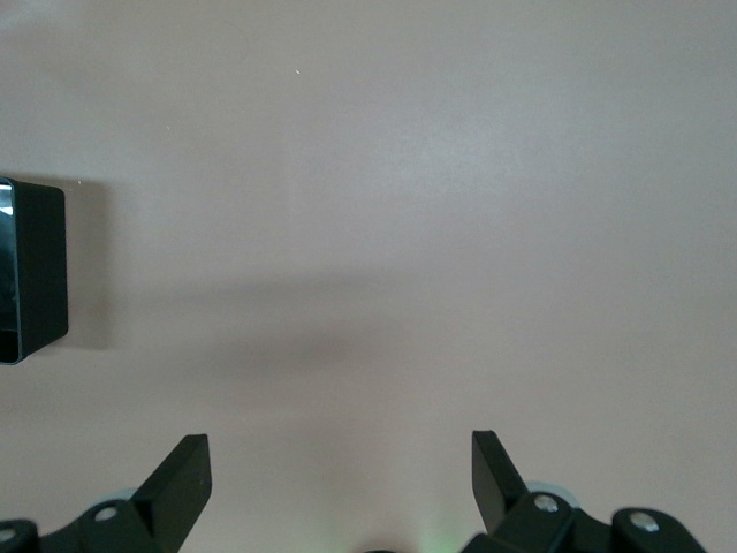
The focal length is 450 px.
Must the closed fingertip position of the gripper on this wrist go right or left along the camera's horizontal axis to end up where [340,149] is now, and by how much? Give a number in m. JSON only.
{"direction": "left", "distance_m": 0.032}

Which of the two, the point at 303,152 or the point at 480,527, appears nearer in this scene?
the point at 303,152

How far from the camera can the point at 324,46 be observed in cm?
59.5

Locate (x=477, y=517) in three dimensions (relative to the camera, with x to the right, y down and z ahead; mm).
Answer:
(167, 377, 697)

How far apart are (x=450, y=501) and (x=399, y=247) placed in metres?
0.408

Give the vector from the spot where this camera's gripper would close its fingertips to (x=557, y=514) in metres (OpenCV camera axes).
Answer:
(0.053, -0.006, -0.063)

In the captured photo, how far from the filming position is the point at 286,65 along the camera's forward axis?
1.973 feet

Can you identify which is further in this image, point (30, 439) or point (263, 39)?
point (30, 439)

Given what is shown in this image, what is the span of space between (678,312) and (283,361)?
57.7cm

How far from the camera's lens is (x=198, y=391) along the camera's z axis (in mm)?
683

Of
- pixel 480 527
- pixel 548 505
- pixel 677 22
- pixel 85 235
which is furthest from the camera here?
pixel 480 527

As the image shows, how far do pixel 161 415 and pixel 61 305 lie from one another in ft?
0.720

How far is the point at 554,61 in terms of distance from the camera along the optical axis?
0.586 m

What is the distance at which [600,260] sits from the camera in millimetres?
625

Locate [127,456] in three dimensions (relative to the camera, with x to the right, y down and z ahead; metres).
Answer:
(-0.391, 0.286, 0.707)

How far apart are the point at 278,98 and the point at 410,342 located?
39.1 centimetres

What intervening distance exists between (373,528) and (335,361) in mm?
285

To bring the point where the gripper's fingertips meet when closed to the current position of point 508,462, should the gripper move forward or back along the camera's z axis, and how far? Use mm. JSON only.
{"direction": "back", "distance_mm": 33}

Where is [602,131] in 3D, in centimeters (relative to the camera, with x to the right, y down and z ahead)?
(31.2, -19.8, 59.7)

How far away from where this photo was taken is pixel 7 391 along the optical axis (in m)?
0.697

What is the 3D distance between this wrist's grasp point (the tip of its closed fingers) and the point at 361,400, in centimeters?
52.5

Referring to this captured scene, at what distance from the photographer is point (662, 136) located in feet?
1.950

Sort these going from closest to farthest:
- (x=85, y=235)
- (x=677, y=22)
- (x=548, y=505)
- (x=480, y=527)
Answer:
1. (x=548, y=505)
2. (x=677, y=22)
3. (x=85, y=235)
4. (x=480, y=527)

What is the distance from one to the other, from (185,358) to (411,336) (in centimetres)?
34.4

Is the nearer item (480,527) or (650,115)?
(650,115)

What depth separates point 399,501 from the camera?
698 millimetres

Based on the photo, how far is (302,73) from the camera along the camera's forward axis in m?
0.602
